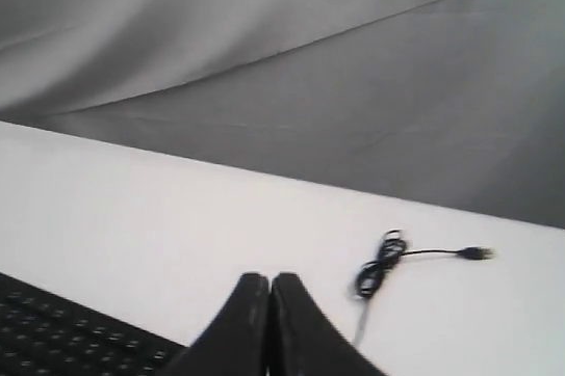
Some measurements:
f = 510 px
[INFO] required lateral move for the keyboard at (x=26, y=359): Left
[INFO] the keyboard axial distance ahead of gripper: 26.6 cm
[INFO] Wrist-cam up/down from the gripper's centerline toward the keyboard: Down
